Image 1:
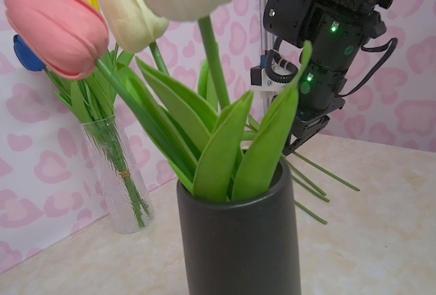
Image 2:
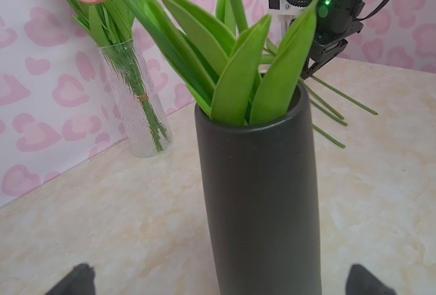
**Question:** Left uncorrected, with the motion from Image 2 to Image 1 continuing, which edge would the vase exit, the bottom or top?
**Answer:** bottom

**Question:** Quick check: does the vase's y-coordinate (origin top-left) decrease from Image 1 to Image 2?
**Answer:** yes

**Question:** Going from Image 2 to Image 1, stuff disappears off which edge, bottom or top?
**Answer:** bottom

